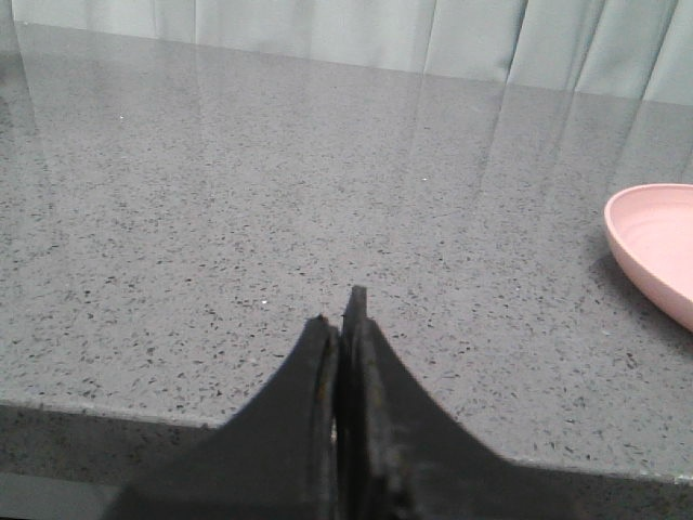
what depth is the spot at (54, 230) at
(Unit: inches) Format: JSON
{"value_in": 10.8}

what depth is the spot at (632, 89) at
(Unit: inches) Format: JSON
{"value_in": 29.2}

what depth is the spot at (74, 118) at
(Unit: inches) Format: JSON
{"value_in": 16.6}

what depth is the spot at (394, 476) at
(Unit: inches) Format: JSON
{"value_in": 2.4}

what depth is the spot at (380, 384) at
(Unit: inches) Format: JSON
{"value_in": 3.5}

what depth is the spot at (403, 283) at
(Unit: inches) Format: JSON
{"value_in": 10.4}

